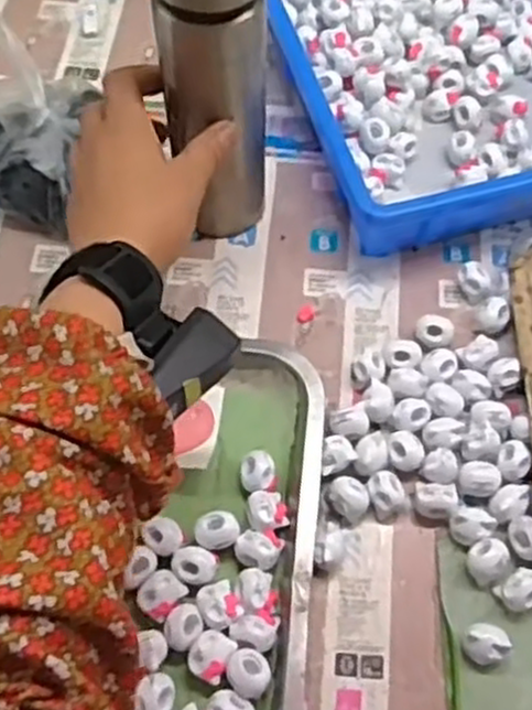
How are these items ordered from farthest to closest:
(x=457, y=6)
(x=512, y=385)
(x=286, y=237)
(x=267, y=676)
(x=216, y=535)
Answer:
(x=457, y=6) → (x=286, y=237) → (x=512, y=385) → (x=216, y=535) → (x=267, y=676)

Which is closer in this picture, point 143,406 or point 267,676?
point 143,406

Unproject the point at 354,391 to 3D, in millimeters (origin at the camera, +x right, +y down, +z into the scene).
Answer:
(58, 25, 543)

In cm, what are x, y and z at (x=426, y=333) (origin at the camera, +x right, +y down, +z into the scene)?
(10.7, -1.3, 54.8)

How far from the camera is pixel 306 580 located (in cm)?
46.0

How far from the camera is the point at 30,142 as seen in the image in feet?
1.870

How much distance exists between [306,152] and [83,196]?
0.726 feet

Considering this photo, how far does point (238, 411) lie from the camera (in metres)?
0.534

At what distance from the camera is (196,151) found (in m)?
0.481

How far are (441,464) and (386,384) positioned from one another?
0.066 meters

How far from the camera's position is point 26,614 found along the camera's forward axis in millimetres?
282

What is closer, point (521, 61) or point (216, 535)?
point (216, 535)

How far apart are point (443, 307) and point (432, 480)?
13.5 cm

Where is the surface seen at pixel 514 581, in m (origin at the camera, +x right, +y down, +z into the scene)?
(0.142, 0.130, 0.459)

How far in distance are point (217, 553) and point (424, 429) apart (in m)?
0.150

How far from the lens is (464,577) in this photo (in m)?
0.475

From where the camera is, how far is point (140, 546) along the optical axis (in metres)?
0.471

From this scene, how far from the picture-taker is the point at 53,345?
359 millimetres

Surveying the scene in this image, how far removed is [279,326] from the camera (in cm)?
56.3

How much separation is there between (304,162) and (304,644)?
363mm

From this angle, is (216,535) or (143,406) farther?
(216,535)

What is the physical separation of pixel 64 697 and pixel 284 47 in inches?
19.48

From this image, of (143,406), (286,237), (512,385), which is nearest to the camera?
(143,406)
